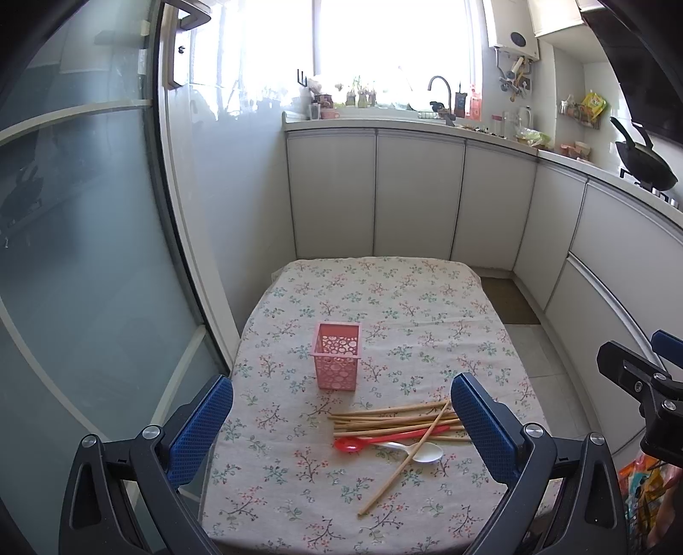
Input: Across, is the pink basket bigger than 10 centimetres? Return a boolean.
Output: false
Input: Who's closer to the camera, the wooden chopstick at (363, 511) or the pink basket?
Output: wooden chopstick
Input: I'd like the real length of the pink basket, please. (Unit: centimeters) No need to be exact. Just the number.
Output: 12
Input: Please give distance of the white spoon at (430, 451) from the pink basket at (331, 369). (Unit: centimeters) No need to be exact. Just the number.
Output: 21
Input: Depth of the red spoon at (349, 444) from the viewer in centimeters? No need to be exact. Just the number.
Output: 36
